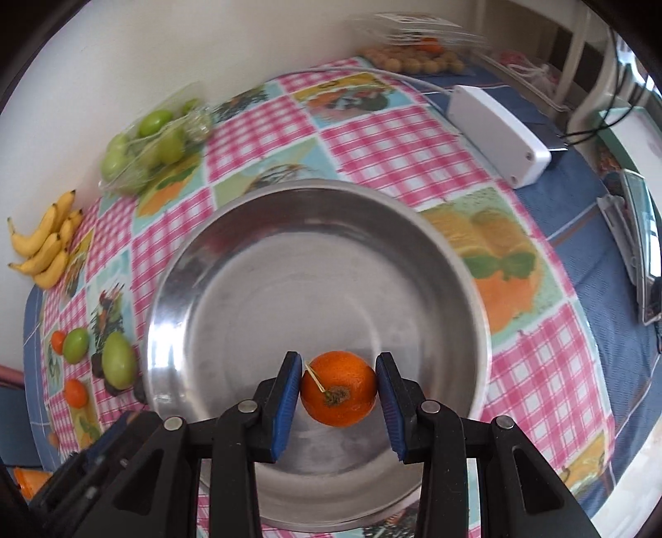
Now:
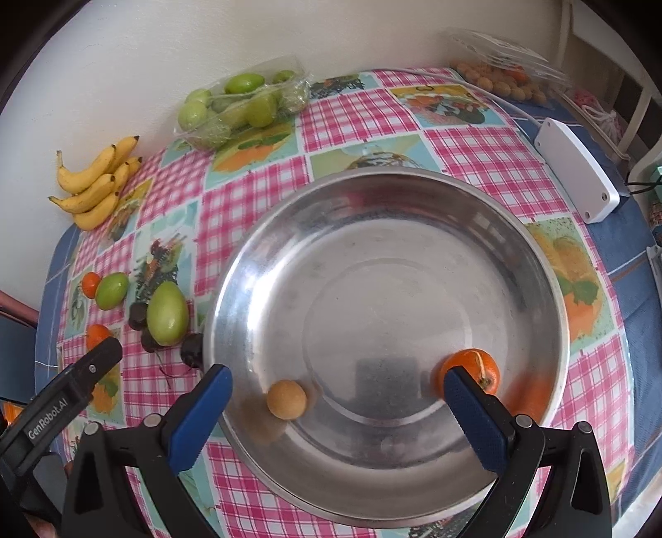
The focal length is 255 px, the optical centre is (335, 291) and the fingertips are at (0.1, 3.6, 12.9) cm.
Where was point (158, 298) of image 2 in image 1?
[109, 348]
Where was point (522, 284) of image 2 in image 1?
[427, 275]
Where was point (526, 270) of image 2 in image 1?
[428, 260]
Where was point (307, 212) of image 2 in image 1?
[207, 247]
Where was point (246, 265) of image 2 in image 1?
[164, 309]
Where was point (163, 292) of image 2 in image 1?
[112, 342]
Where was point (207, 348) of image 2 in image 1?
[147, 389]
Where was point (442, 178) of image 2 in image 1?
[326, 184]
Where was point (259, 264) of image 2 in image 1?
[175, 305]
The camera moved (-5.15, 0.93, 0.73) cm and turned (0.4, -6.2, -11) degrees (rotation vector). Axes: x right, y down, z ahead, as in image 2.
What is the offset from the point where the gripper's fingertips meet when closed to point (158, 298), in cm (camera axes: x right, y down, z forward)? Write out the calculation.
In image 1: (109, 348)
Lens distortion: too large to triangulate
Depth by eye ≈ 17.3 cm
Right of the camera ≈ -14.6 cm
Down from the camera ≈ 0.6 cm
From the fingertips = (right, down, depth) − fingertips = (-14.6, 0.6, 17.3) − (0.1, 3.6, 12.9) = (-14.7, -3.0, 4.4) cm
Is that point where the fingertips would close? no
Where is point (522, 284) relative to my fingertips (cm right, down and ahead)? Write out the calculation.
In image 1: (427, 275)
Lens distortion: too large to triangulate
Depth by eye ≈ 14.0 cm
Right of the camera ≈ 12.8 cm
Down from the camera ≈ -0.5 cm
From the fingertips = (right, down, depth) − fingertips = (12.8, -0.5, 14.0) − (0.1, 3.6, 12.9) = (12.7, -4.1, 1.1) cm
Is that point where the fingertips would close? no
